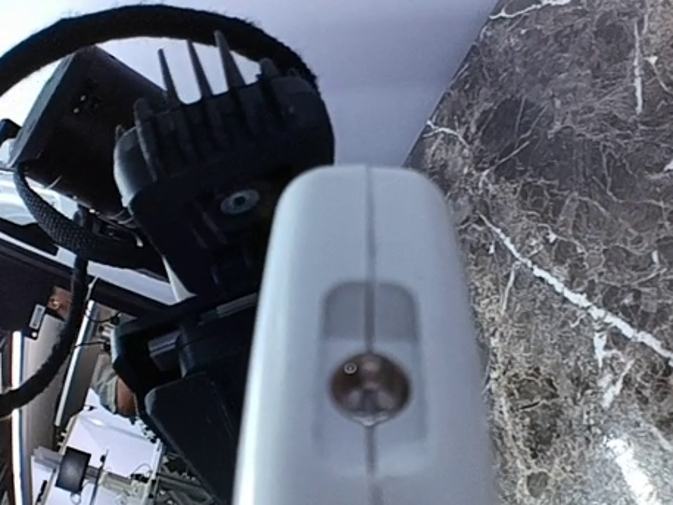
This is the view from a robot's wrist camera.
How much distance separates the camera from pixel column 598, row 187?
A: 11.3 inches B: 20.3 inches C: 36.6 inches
A
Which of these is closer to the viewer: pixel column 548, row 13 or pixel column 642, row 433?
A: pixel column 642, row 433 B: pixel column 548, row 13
A
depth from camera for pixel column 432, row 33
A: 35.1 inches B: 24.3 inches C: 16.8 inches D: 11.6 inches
B
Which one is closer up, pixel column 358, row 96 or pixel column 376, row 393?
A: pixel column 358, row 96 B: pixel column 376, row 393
B
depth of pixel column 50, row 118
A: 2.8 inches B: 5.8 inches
B
